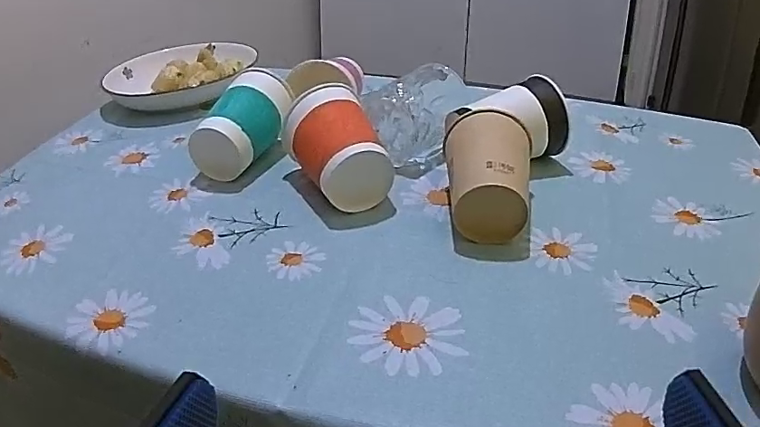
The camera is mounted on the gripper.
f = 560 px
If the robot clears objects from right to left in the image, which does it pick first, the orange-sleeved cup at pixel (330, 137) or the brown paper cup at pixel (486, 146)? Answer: The brown paper cup.
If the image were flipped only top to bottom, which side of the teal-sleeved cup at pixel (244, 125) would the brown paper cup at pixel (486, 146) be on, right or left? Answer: Right.
